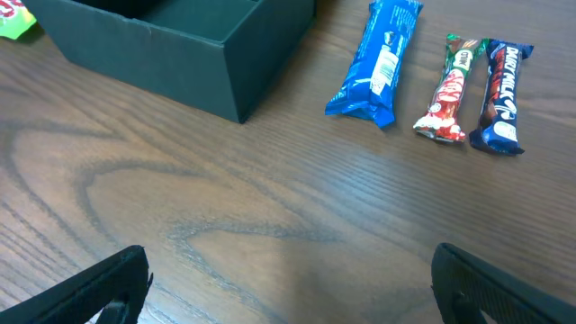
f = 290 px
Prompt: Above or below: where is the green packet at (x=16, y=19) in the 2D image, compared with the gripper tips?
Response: above

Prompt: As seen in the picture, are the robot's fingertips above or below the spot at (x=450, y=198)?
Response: below

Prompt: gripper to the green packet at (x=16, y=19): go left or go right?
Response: left

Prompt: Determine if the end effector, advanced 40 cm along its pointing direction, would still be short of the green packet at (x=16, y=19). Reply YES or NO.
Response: NO

